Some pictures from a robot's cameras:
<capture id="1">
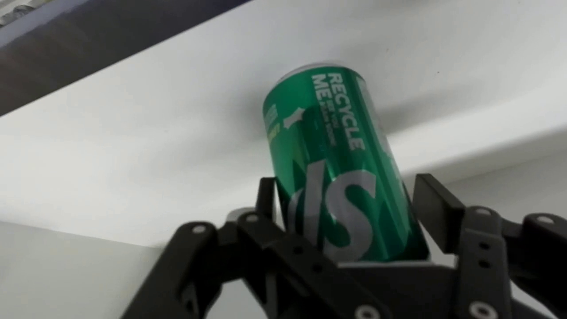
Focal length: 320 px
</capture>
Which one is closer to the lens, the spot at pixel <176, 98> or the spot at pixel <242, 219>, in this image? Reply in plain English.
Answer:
The spot at pixel <242, 219> is nearer the lens.
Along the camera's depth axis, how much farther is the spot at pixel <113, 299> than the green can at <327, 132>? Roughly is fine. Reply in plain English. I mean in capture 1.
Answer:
Just about 7 inches.
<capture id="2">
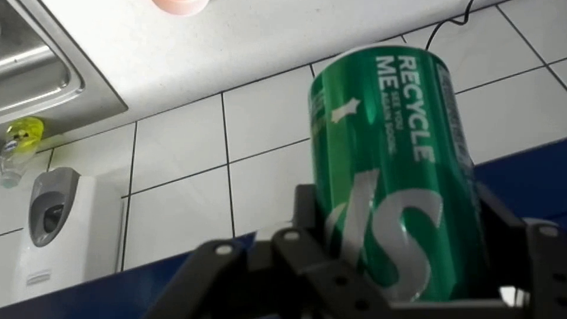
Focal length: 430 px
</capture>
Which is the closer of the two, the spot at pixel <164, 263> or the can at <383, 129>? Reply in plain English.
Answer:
The can at <383, 129> is closer to the camera.
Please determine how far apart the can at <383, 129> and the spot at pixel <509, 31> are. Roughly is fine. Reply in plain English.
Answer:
33 inches
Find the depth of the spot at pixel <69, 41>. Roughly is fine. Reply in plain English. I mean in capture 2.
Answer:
I'd say 32 inches.
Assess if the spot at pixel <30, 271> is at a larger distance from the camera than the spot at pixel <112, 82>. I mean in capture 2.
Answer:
No
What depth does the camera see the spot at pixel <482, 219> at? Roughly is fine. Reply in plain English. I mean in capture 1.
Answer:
5 inches.
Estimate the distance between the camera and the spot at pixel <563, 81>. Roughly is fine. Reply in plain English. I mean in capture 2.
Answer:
28 inches or so.
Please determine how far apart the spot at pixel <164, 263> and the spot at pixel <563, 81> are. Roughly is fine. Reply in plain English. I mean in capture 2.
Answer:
Somewhere around 29 inches.
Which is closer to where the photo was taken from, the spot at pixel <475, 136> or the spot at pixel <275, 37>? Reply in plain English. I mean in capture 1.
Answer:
The spot at pixel <275, 37>.
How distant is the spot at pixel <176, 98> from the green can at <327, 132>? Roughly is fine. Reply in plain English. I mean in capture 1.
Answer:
Around 3 inches, point to point.
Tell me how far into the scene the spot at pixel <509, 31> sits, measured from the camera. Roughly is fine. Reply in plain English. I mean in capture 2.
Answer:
It's about 33 inches away.
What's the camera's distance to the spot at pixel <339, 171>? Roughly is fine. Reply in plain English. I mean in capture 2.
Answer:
About 5 inches from the camera.
